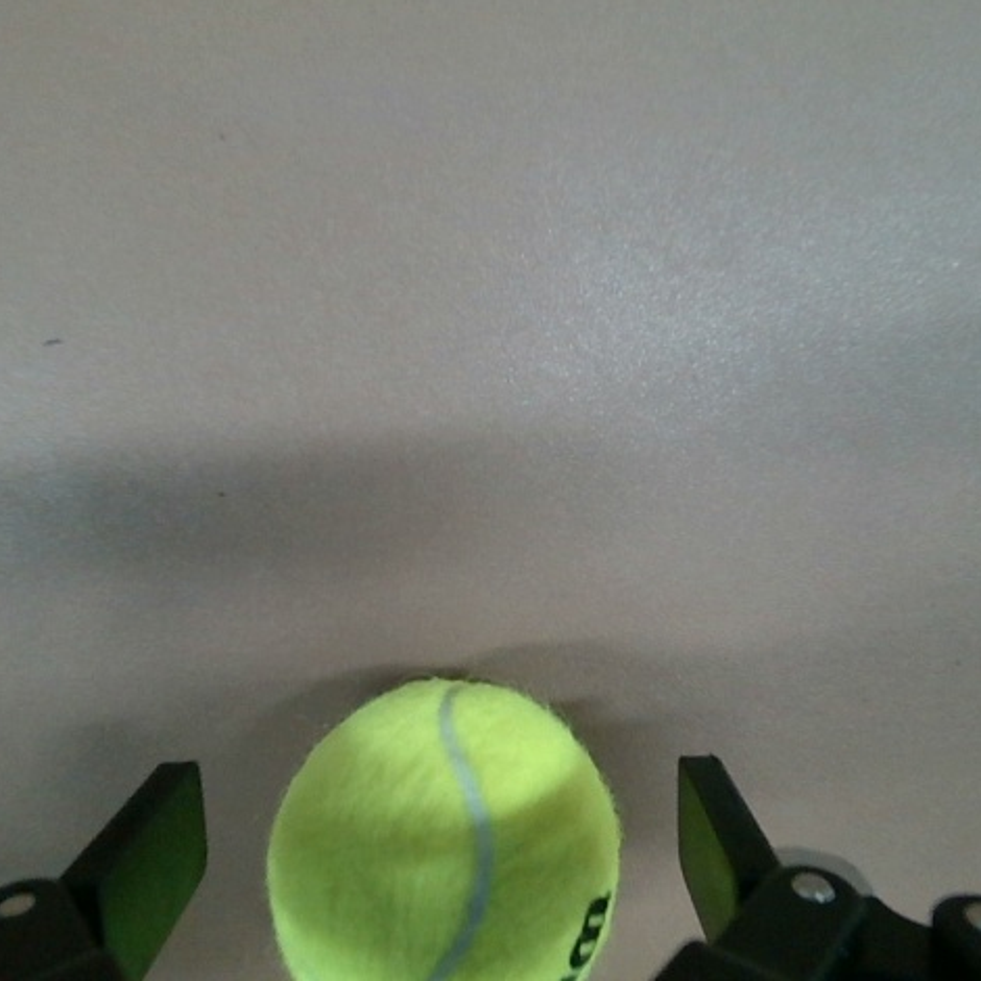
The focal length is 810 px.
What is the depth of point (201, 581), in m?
0.182
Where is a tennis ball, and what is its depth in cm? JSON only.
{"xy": [445, 840], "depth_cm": 13.1}
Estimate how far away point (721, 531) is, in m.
0.185
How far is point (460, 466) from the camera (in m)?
0.182
